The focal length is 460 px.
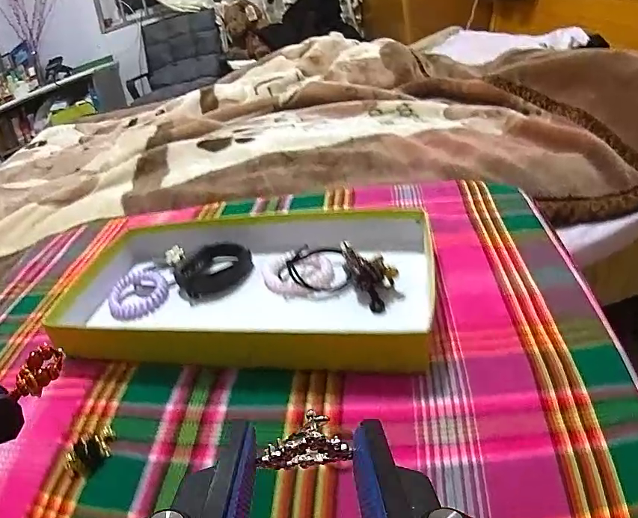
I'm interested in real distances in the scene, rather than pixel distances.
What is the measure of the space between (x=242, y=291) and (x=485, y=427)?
0.211 m

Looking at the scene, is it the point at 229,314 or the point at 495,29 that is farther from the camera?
the point at 495,29

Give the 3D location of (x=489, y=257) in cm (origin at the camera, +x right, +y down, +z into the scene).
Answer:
(13.8, -0.4, 35.6)

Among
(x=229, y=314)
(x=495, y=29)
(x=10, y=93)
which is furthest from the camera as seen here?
(x=10, y=93)

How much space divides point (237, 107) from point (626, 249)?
0.969m

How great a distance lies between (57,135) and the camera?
137.5 centimetres

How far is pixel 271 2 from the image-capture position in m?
2.412

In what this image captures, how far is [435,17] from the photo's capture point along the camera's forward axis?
182.0 centimetres

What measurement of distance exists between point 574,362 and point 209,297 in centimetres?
26.9

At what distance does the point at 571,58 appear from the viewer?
2.552ft

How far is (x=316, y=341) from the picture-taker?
10.22 inches

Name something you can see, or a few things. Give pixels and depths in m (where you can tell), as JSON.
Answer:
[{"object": "silver rhinestone hair clip", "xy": [304, 448]}, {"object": "brown blanket", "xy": [341, 131], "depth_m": 0.873}]

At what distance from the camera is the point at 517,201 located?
1.436 ft

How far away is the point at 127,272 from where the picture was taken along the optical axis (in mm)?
418

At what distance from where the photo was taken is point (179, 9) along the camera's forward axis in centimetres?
227.3

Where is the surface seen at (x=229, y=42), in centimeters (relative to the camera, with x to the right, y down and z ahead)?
(-49.3, -124.8, 239.7)

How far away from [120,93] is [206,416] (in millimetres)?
2590

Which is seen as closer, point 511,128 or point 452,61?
point 511,128
